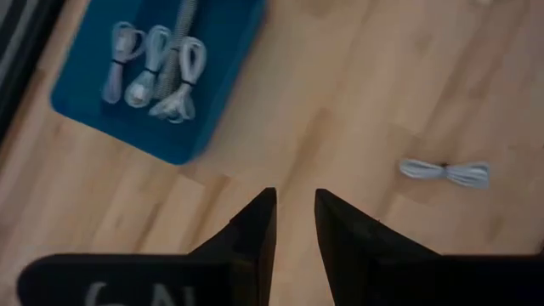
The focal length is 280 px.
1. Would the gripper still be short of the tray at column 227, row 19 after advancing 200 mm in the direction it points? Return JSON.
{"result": true}
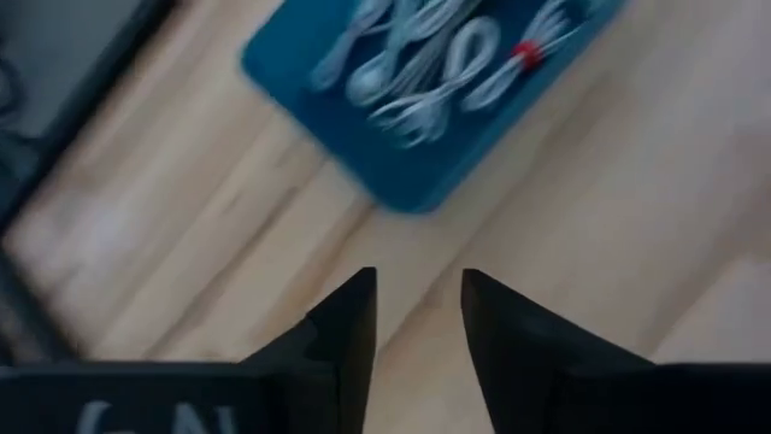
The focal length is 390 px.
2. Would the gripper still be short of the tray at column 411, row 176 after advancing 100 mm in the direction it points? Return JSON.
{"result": true}
